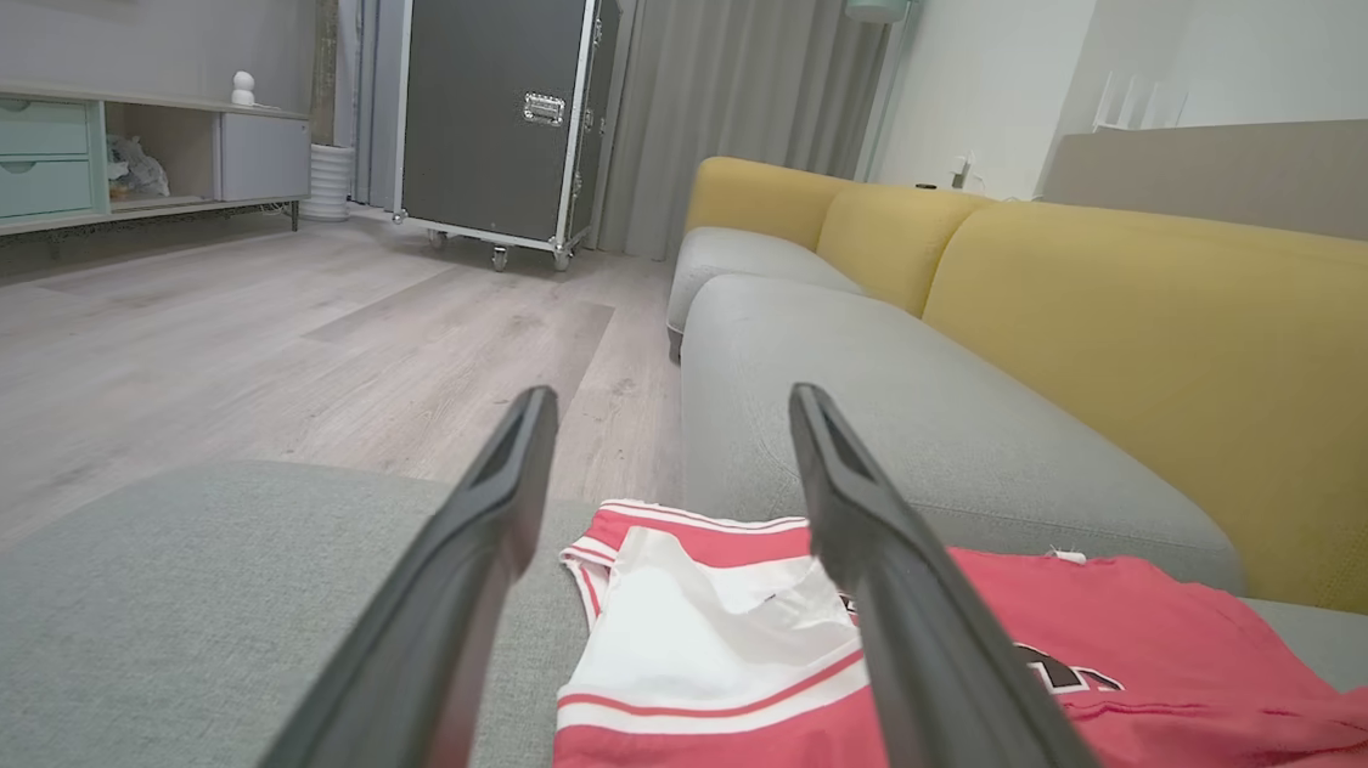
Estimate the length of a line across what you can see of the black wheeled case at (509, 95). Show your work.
Real size ≈ 74.2 cm
Edge pixels: (403, 88), (592, 102)
Size in the image = √((592 - 403)² + (102 - 88)²) = 190 px
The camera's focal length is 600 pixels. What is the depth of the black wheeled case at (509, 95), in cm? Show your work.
Distance from the camera = focal length × real size / size in the image = 600 × 74.2 / 190 = 234.3 cm
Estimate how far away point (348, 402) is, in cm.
122.9
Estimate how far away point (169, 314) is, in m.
1.471
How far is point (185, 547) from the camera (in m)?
0.296
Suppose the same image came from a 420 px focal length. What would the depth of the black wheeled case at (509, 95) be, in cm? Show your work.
Distance from the camera = focal length × real size / size in the image = 420 × 74.2 / 190 = 164.0 cm
